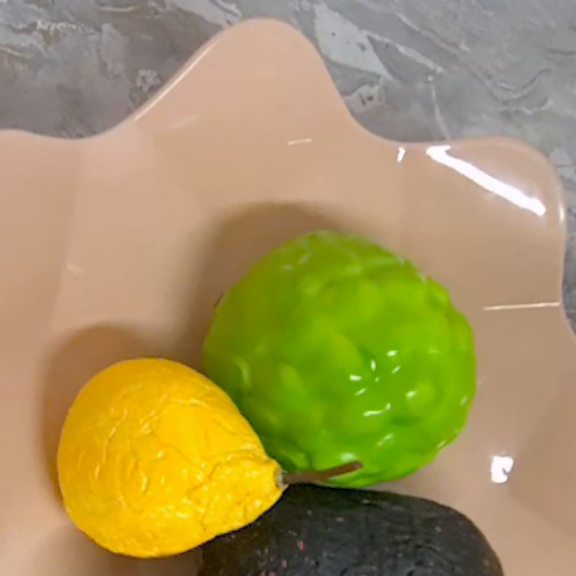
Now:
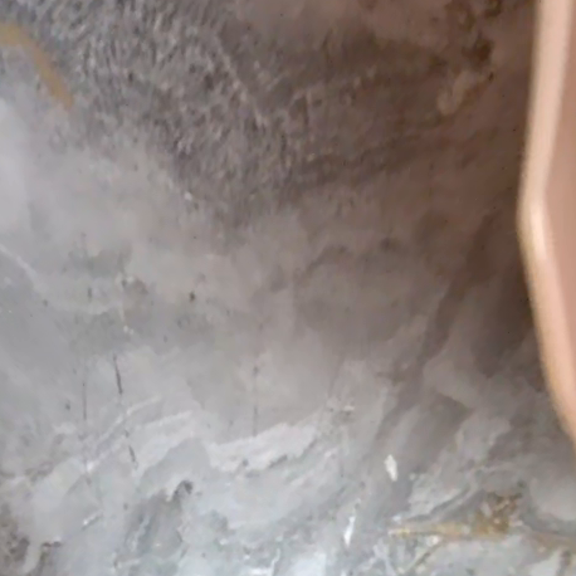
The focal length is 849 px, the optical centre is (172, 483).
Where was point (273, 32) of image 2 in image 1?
out of view
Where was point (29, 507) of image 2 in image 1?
out of view
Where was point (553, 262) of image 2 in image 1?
out of view
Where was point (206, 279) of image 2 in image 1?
out of view
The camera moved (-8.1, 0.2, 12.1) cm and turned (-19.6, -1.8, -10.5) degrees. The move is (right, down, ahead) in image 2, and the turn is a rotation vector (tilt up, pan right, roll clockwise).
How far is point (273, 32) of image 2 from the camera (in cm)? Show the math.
Same point in image 1: out of view, so can't triangulate
Depth ≈ 11.8 cm
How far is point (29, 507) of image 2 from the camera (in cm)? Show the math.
Same point in image 1: out of view, so can't triangulate
Depth ≈ 12.2 cm
